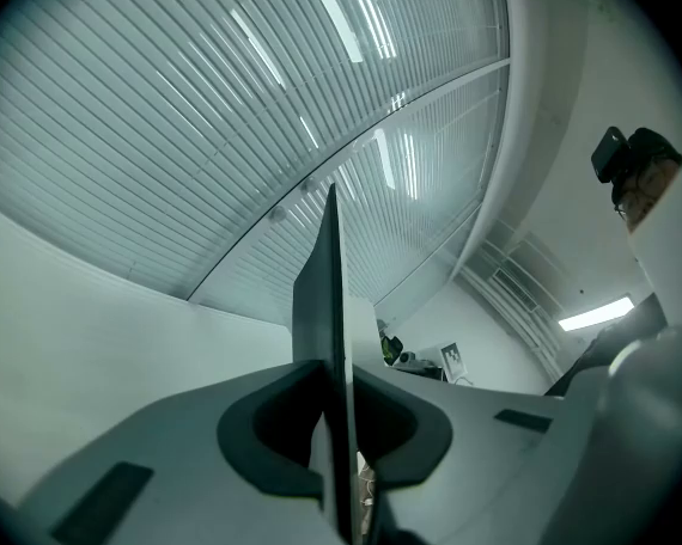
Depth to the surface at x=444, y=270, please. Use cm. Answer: Depth: 251.3 cm.
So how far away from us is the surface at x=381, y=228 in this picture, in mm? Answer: Roughly 787 mm.
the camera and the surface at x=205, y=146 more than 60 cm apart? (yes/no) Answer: No
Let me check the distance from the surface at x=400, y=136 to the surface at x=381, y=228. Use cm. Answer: I get 38.0 cm.
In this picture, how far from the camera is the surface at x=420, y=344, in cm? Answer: Somewhere near 339.3 cm.
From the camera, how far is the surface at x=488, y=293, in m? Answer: Around 3.066 m.
